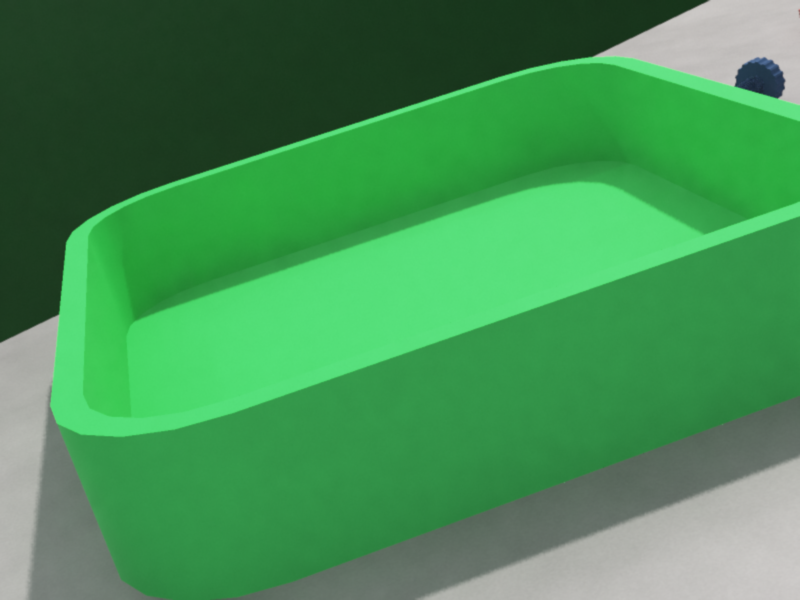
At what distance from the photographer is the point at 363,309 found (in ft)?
1.326

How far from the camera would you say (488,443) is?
0.890 feet

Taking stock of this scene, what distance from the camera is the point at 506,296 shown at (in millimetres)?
381

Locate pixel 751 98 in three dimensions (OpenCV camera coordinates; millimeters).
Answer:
(102, -58, 366)

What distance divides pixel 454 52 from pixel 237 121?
0.191 m

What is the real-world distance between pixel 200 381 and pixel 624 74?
0.610 ft

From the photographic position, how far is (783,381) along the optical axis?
11.16 inches

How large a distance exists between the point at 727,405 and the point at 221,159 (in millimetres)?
569

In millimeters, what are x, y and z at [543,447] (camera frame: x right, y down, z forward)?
(31, 32, 275)

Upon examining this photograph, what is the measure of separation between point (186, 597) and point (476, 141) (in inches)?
10.11

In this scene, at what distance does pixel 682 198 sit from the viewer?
420 mm

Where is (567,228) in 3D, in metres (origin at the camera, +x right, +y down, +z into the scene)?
(0.056, -0.024, 0.423)

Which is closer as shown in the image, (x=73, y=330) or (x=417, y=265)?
(x=73, y=330)

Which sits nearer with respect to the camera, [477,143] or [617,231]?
[617,231]

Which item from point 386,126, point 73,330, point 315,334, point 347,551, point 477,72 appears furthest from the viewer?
point 477,72

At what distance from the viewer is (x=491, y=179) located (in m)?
0.491

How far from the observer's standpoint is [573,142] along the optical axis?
48.7cm

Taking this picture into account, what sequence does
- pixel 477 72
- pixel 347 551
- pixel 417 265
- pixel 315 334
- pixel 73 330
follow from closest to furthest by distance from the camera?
1. pixel 347 551
2. pixel 73 330
3. pixel 315 334
4. pixel 417 265
5. pixel 477 72

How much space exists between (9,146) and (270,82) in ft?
0.595

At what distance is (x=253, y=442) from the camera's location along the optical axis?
10.20 inches

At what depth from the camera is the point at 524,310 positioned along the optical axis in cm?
26.5

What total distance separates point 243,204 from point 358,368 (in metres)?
0.223

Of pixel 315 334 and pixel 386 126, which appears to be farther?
pixel 386 126
